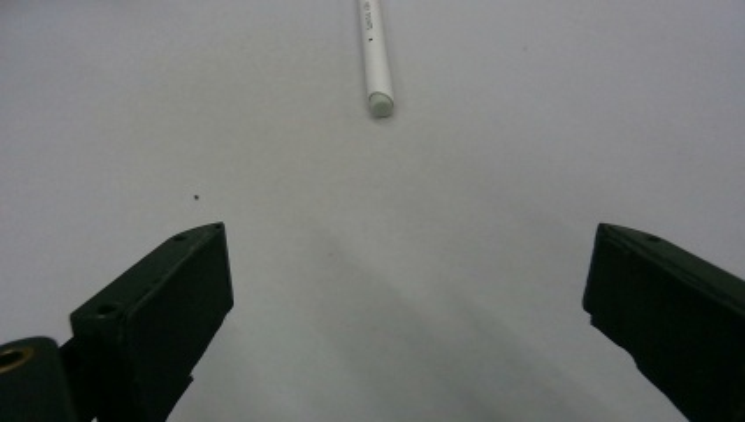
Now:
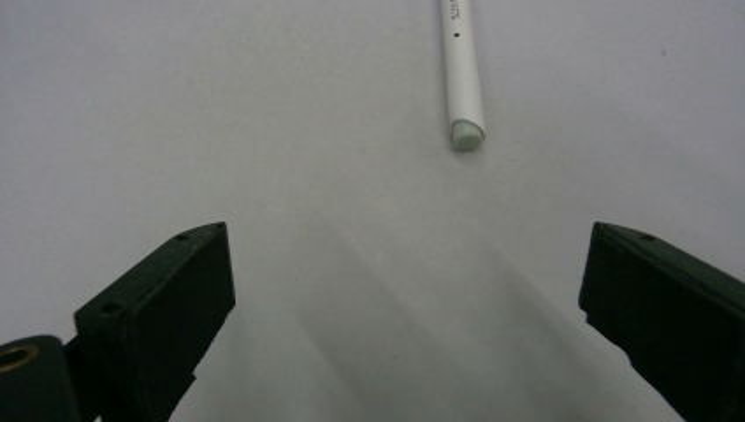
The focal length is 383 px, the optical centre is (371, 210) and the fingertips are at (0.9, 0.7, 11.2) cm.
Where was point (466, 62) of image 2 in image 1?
[378, 56]
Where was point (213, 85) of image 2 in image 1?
[184, 88]
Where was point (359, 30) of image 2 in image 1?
[298, 44]
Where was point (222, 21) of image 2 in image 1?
[189, 44]
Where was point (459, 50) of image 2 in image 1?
[373, 48]
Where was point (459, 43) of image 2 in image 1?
[373, 44]
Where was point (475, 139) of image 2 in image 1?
[386, 106]
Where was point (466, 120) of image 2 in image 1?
[379, 92]
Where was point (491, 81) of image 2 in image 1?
[400, 72]
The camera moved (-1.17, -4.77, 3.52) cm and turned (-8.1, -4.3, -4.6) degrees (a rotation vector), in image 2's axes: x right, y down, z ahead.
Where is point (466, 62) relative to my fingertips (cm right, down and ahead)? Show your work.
Match in image 1: (378, 56)
Lens distortion: small
Corrected for the turn = (378, 56) rotated by (8.1, 4.3, 4.6) degrees = (424, -10)
Disparity in y = -10 - 62 = -72 px
Pixels from centre = -10 - 210 = -220 px
Depth = (focal length * move down - pixels from centre * move ahead) / disparity = (383 * (-4.77) - (-220) * 3.52) / (-72) = (-1826.91 - (-774.4)) / (-72) = -1052.51 / (-72) = 14.6 cm
Right of the camera = (x - centre x) * depth / focal length = (466 - 371) * 14.6 / 383 = 3.6 cm
Down from the camera = (y - centre y) * depth / focal length = (62 - 210) * 14.6 / 383 = -5.6 cm
Offset = (right, down, depth) - fingertips = (3.6, -5.6, 14.6) - (0.9, 0.7, 11.2) = (2.7, -6.3, 3.4) cm
Is that point where the fingertips would close? no
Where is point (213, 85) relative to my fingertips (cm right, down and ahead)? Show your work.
Match in image 1: (184, 88)
Lens distortion: small
Corrected for the turn = (184, 88) rotated by (8.1, 4.3, 4.6) degrees = (221, 16)
Disparity in y = 16 - 85 = -69 px
Pixels from centre = 16 - 210 = -194 px
Depth = (focal length * move down - pixels from centre * move ahead) / disparity = (383 * (-4.77) - (-194) * 3.52) / (-69) = (-1826.91 - (-682.88)) / (-69) = -1144.03 / (-69) = 16.6 cm
Right of the camera = (x - centre x) * depth / focal length = (213 - 371) * 16.6 / 383 = -6.8 cm
Down from the camera = (y - centre y) * depth / focal length = (85 - 210) * 16.6 / 383 = -5.4 cm
Offset = (right, down, depth) - fingertips = (-6.8, -5.4, 16.6) - (0.9, 0.7, 11.2) = (-7.7, -6.1, 5.4) cm
Is that point where the fingertips would close? no
